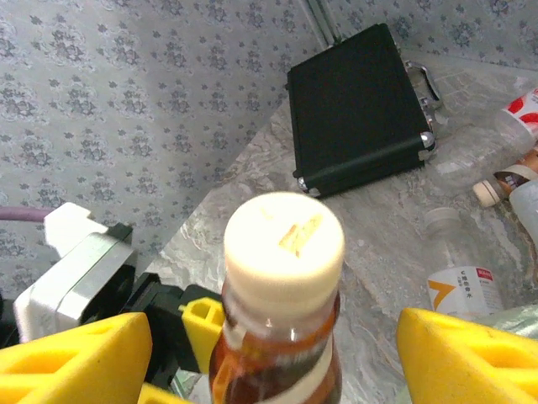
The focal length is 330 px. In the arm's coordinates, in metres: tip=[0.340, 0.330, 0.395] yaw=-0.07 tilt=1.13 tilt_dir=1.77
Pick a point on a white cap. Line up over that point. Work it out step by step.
White cap: pixel (284, 243)
Spot straight below the gripper: (273, 326)
Offset right in the picture ~ 0.014 m
Offset up in the picture ~ 0.014 m
Picture right, in the arm's axes = (cos(yaw), sin(yaw)) = (cos(-0.07), sin(-0.07)) = (0.998, -0.070)
Picture up, in the arm's axes = (-sin(yaw), cos(yaw)) = (0.070, 0.998)
Move = offset right * picture right + offset up * picture up = 0.014 * (0.998, -0.070) + 0.014 * (0.070, 0.998) = (0.015, 0.013) m
Goal = tip + move = (0.340, 0.330) + (0.015, 0.013) = (0.355, 0.343) m
Length of the move = sqrt(0.015**2 + 0.013**2) = 0.01985 m
Already lined up (within 0.02 m)? 0.01985 < 0.02, so yes
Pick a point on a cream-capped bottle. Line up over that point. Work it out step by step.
Cream-capped bottle: pixel (275, 357)
Spot straight below the gripper: (273, 326)
Offset right in the picture ~ -0.004 m
Offset up in the picture ~ -0.006 m
Picture right, in the arm's axes = (cos(yaw), sin(yaw)) = (cos(-0.07), sin(-0.07)) = (0.998, -0.070)
Picture up, in the arm's axes = (-sin(yaw), cos(yaw)) = (0.070, 0.998)
Move = offset right * picture right + offset up * picture up = -0.004 * (0.998, -0.070) + (-0.006) * (0.070, 0.998) = (-0.004, -0.006) m
Goal = tip + move = (0.340, 0.330) + (-0.004, -0.006) = (0.336, 0.324) m
Length of the move = sqrt((-0.004)**2 + (-0.006)**2) = 0.007 m
Already lined up (within 0.02 m)? 0.007 < 0.02, so yes
